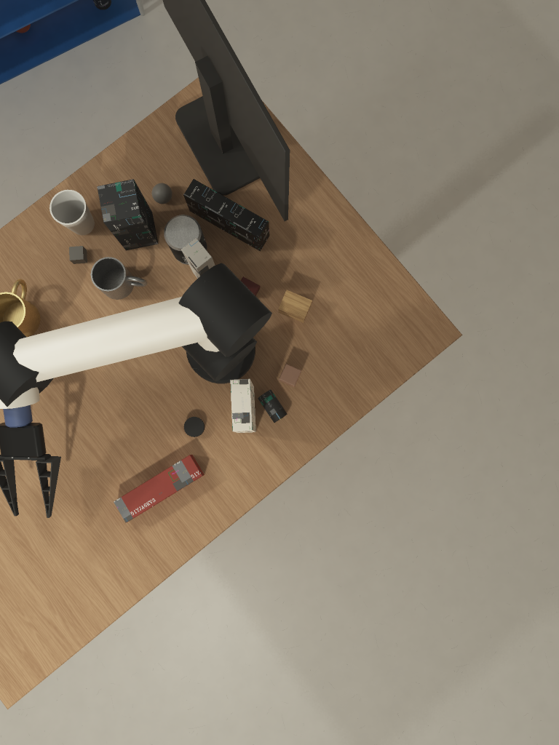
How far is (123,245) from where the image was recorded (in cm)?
141.2

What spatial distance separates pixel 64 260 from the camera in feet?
4.744

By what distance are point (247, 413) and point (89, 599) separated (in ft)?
1.702

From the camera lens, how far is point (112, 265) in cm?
142.0

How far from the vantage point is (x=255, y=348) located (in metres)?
1.424

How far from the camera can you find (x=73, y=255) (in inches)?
55.80

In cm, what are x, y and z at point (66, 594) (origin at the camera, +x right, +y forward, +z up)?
(-43.0, 137.2, -44.7)

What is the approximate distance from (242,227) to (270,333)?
22.7 cm

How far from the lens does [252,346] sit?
128.4cm

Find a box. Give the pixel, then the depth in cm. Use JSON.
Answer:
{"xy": [159, 488], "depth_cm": 135.7}

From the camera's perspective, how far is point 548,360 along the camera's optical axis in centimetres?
221.7

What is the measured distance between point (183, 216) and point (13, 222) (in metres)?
0.397

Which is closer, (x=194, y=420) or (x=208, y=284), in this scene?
(x=208, y=284)

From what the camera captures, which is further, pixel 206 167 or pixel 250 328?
pixel 206 167

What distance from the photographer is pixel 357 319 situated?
1430mm

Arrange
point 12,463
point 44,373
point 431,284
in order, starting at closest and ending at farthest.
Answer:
1. point 44,373
2. point 12,463
3. point 431,284

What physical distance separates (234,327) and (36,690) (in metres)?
1.621

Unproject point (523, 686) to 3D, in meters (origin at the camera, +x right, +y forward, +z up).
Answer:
(0.757, 2.108, -0.974)
